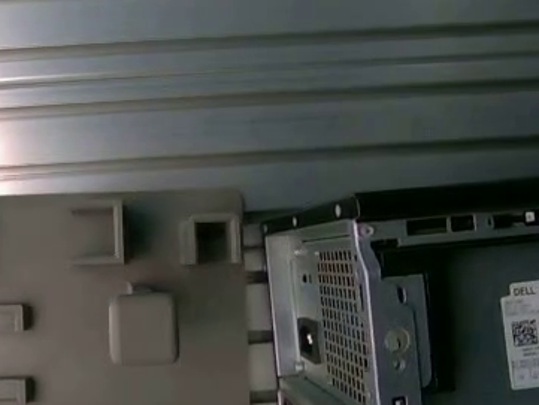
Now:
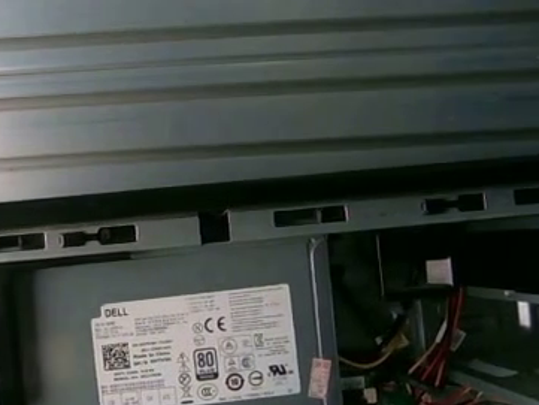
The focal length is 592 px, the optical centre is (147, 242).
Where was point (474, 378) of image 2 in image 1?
out of view
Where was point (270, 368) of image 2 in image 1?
out of view
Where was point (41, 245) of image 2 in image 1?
[470, 227]
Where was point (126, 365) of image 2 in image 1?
[534, 341]
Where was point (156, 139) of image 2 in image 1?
[397, 134]
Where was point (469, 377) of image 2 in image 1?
out of view
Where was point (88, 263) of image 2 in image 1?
[500, 245]
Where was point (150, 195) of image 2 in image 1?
out of view
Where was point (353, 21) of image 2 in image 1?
out of view
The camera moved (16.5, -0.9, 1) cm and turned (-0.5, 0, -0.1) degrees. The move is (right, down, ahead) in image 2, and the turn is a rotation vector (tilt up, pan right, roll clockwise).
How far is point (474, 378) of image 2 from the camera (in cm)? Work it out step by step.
Same point in image 1: out of view, so can't triangulate
Depth ≈ 32.1 cm
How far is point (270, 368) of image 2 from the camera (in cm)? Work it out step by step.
Same point in image 1: out of view, so can't triangulate
Depth ≈ 22.7 cm
